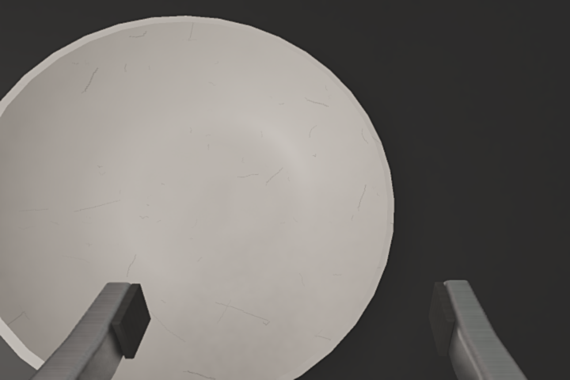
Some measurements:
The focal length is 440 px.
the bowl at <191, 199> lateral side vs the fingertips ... left
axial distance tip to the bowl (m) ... 0.08
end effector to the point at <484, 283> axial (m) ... 0.08
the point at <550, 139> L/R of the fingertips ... right
